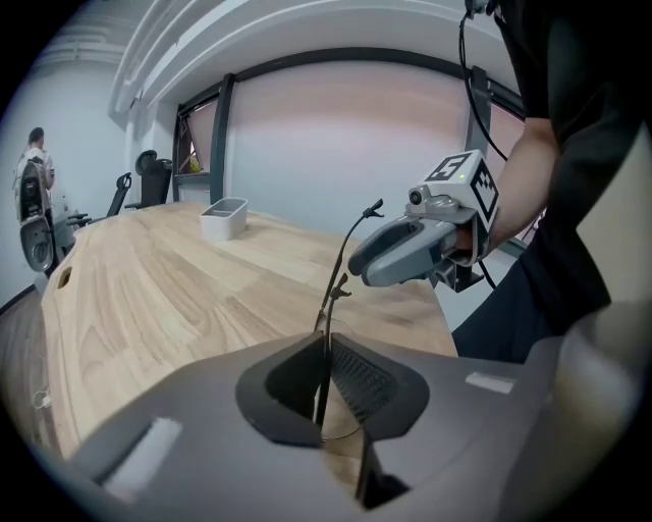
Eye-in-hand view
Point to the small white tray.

(224,218)

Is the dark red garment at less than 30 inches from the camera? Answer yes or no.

not in the image

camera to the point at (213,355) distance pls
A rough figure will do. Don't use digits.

five inches

